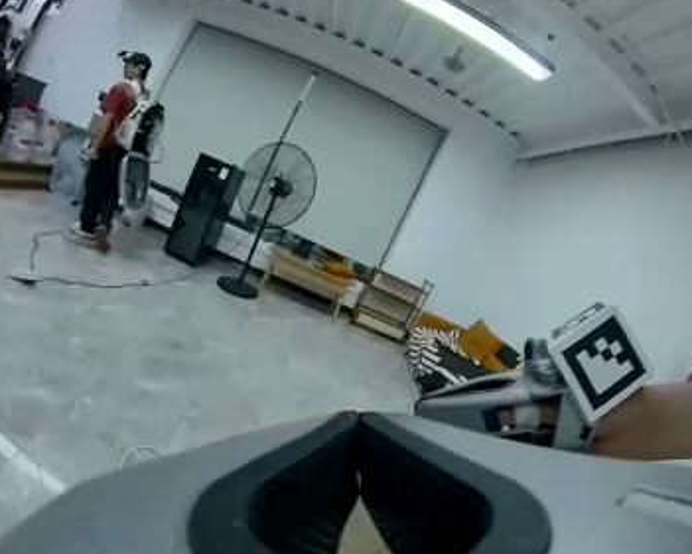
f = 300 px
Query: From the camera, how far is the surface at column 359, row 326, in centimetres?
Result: About 347.9 centimetres
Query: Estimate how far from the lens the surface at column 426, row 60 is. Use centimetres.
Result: About 274.9 centimetres
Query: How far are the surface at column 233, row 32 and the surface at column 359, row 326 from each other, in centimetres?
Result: About 401.0 centimetres
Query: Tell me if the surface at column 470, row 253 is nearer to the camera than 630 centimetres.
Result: Yep
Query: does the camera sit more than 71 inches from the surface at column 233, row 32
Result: Yep
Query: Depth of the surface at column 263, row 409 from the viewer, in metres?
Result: About 1.453 metres
